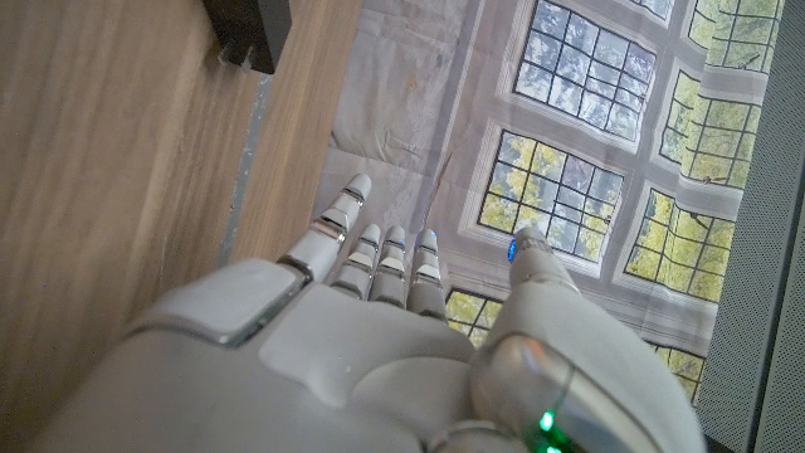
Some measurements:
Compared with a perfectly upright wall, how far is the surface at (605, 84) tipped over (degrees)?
4

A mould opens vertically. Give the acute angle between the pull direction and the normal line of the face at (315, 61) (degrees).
0

